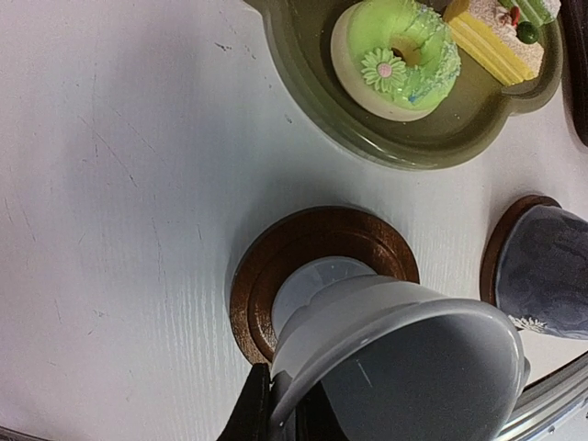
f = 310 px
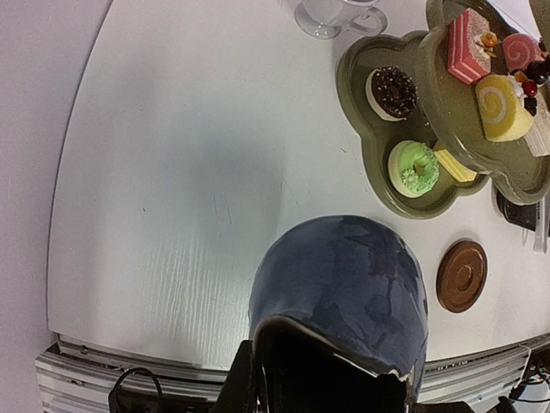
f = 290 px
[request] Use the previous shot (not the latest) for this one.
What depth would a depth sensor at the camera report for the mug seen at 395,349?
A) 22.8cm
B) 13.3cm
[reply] B) 13.3cm
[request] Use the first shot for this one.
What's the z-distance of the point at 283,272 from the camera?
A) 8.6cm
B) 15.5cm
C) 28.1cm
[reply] B) 15.5cm
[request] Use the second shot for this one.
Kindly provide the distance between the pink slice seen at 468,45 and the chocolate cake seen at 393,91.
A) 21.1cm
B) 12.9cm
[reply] B) 12.9cm
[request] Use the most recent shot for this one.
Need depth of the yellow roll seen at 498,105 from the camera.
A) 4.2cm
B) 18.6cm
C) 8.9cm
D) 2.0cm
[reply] B) 18.6cm
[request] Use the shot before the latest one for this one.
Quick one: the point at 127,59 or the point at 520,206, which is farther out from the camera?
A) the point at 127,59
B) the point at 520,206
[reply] B) the point at 520,206
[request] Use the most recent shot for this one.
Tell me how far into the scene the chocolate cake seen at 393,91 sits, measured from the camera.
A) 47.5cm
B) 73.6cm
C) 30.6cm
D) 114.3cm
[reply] C) 30.6cm
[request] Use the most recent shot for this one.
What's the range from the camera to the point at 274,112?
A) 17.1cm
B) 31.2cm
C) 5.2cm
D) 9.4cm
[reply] B) 31.2cm
